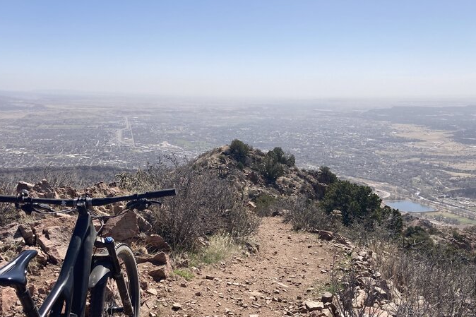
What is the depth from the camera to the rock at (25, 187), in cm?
682.2
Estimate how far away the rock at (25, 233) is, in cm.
471.5
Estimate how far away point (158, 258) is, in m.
5.363
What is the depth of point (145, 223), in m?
6.090
